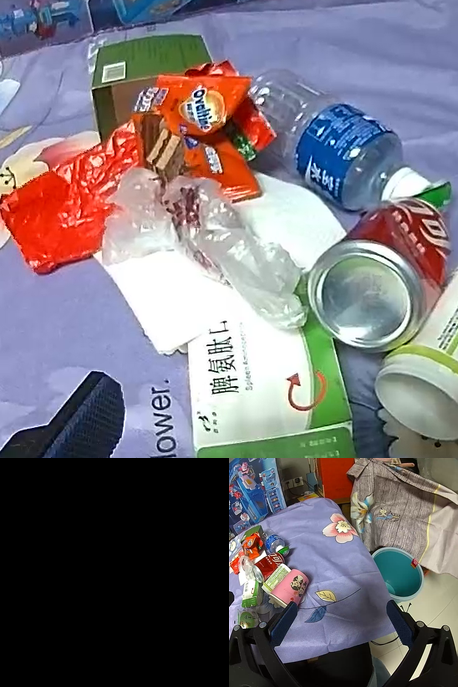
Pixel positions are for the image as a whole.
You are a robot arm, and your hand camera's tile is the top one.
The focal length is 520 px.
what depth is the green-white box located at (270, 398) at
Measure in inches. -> 8.9
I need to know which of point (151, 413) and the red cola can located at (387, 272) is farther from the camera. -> point (151, 413)
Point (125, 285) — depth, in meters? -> 0.275
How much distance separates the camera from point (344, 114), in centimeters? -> 33.2
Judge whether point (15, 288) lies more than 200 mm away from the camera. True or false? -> true
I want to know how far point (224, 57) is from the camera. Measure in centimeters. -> 51.5
